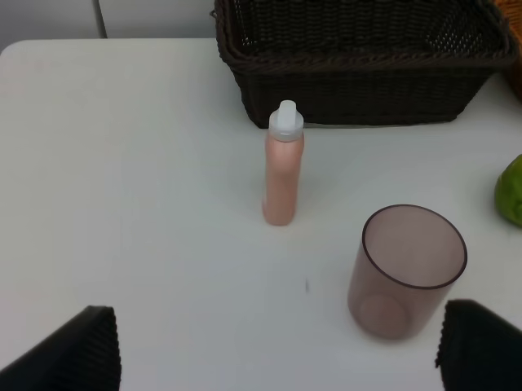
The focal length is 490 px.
If the photo were flipped upside down, which of the pink white-capped bottle seen at 283,164 or the mauve cup would end up nearer the bottom edge?
=> the pink white-capped bottle
If this camera image were flipped horizontally twice, which side of the pink white-capped bottle seen at 283,164 would the mauve cup be on: left or right?
=> right
If the photo is revealed on screen with a downward wipe, which of the mauve cup or the pink white-capped bottle seen at 283,164 shows up first?
=> the pink white-capped bottle
For the shortest reach from an image edge to the mauve cup, should the arm enter from the right or left edge?
=> right
